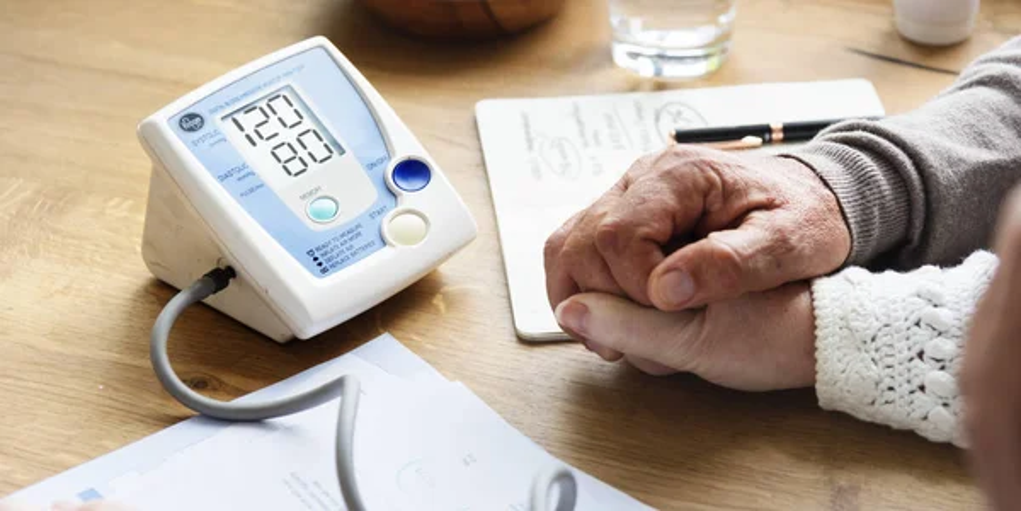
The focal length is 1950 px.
The blood pressure monitor near (295, 195) to the knitted sweater cuff near (897, 343), how far (centimeters)? Round it. Format: JSON Answer: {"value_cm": 26}
The black pen near (754, 133) to the white monitor casing near (257, 256), how far (centimeters)? Round it. Format: JSON Answer: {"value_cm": 27}
Point (684, 402) to the pen clip near (735, 143), how far (centimeters)? Round it. Format: JSON Answer: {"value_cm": 18}
Point (85, 290) to point (603, 416), how far (centimeters)? Round it. Format: JSON Answer: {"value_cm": 24}
From this vantage point, how far off is the black pen (centimeters)? Round it. Format: JSON Answer: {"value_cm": 95}
